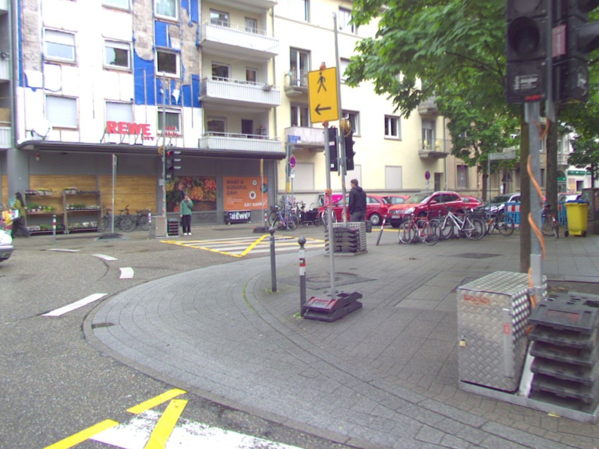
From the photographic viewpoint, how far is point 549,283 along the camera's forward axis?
24.5ft

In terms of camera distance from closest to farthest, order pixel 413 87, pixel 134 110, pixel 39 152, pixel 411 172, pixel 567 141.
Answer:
pixel 413 87 < pixel 39 152 < pixel 134 110 < pixel 411 172 < pixel 567 141

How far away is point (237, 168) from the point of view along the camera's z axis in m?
26.7

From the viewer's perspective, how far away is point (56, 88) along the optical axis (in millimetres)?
21470

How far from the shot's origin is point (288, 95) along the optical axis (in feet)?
92.7

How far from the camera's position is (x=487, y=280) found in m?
8.04

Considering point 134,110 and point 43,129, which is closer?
point 43,129

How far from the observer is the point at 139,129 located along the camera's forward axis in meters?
21.6

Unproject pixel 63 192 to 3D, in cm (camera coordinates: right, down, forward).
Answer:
(-1000, -136, 2159)

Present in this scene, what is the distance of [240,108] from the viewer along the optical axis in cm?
2683

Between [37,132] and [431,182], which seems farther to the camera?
[431,182]

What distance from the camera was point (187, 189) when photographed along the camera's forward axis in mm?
25061

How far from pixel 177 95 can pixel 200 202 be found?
207 inches

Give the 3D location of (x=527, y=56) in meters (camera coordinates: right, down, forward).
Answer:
(1.57, -1.12, 3.30)

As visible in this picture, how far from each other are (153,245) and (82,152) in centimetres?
657

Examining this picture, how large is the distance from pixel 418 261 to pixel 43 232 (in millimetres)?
16564

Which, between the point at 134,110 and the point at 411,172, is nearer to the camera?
the point at 134,110

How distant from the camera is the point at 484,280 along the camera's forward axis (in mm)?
8048

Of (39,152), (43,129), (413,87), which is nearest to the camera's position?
(413,87)

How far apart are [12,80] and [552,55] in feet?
73.4

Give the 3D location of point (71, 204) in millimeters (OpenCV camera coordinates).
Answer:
(-9802, -878, 21944)

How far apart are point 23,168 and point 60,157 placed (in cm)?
146

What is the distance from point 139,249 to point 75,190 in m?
7.53
